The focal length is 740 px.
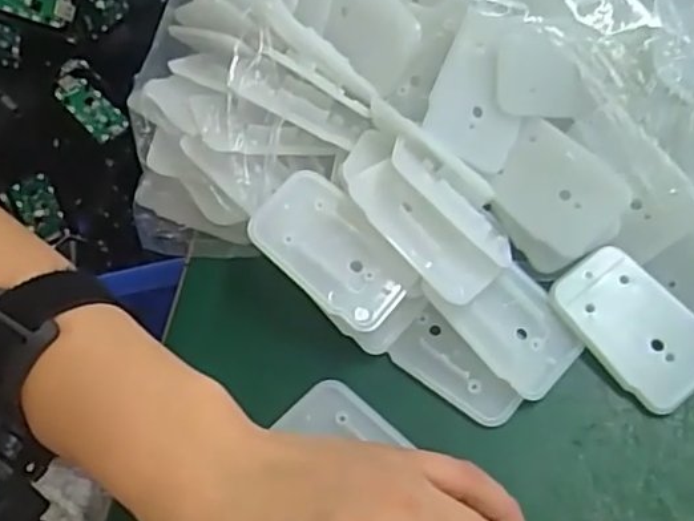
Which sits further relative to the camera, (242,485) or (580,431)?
(580,431)

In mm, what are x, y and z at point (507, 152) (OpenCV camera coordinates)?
(72, -48, 334)

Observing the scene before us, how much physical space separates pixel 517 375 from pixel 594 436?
0.039 meters

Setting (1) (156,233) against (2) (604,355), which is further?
(1) (156,233)

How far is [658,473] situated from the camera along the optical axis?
11.63 inches

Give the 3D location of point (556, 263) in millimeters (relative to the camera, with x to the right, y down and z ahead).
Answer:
(92, 1, 331)

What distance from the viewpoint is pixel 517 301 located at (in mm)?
319

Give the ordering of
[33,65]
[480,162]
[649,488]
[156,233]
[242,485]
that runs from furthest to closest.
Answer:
[33,65] → [156,233] → [480,162] → [649,488] → [242,485]

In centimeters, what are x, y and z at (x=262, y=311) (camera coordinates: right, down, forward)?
(-3.8, 2.3, 33.7)

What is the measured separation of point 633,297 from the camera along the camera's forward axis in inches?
12.57

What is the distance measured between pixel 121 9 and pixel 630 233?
0.450 meters

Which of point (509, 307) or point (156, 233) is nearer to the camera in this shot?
point (509, 307)

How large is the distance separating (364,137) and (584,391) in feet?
0.477

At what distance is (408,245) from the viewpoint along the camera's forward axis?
0.310m

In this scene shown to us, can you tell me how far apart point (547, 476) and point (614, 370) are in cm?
5.2

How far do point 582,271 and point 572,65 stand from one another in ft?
0.288

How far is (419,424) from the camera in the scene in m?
0.312

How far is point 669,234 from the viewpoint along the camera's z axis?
0.320 m

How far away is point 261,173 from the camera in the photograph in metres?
0.335

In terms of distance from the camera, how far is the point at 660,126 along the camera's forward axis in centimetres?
33.2

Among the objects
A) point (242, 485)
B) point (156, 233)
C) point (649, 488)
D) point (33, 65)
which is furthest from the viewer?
point (33, 65)

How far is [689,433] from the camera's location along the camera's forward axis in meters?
0.300

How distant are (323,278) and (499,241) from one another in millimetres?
79
